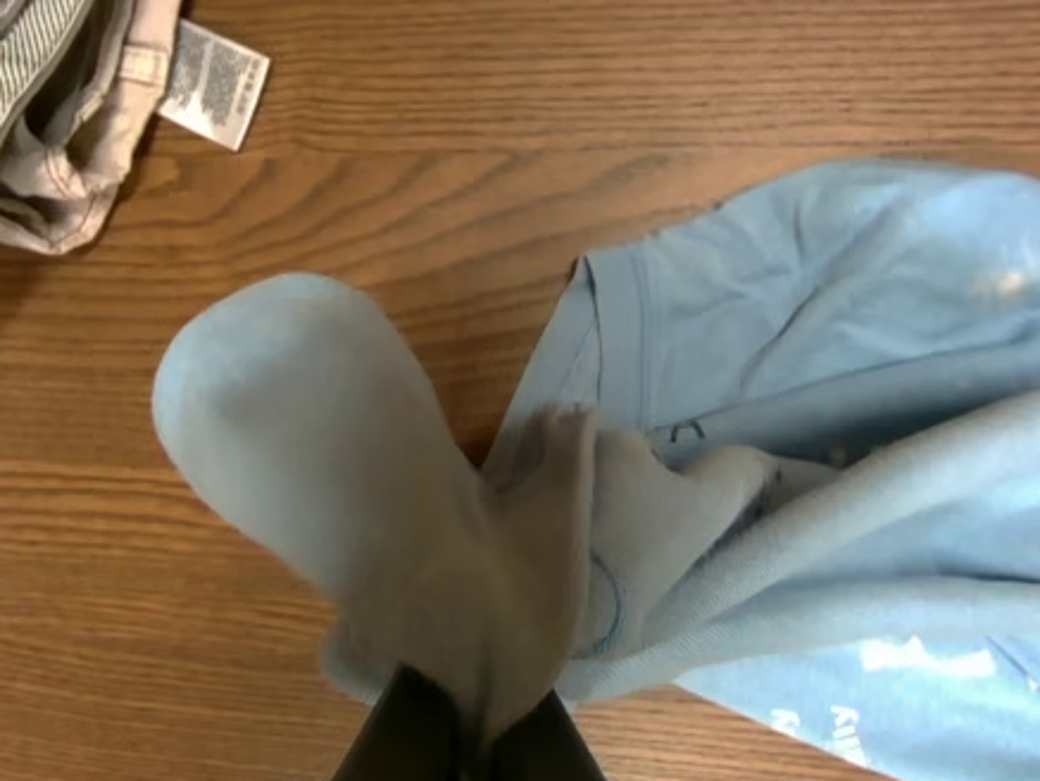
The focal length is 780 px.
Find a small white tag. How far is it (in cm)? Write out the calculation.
Location: (217, 77)
Edge pixels: (191, 128), (230, 41)
Size in the image = √((230 - 191)² + (128 - 41)²) = 95 px
Real size ≈ 3.6 cm
Depth = focal length · real size / size in the image = 780 · 3.6 / 95 = 29.6 cm
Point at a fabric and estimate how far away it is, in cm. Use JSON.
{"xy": [898, 363], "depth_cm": 26.8}
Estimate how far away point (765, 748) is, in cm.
28.4
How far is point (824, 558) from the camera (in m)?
0.270
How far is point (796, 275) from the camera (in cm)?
27.1
